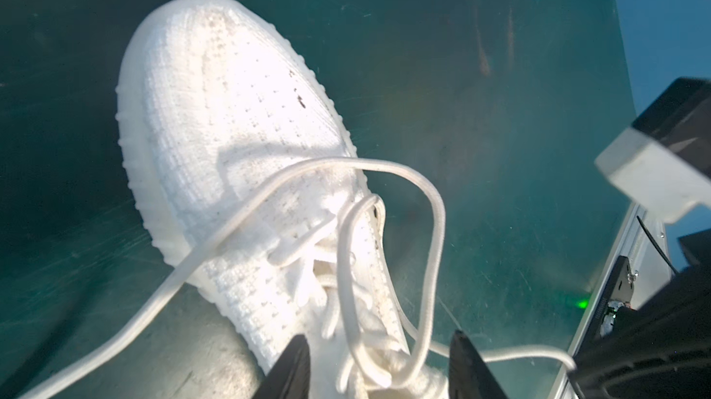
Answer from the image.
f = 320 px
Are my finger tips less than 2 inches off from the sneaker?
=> nope
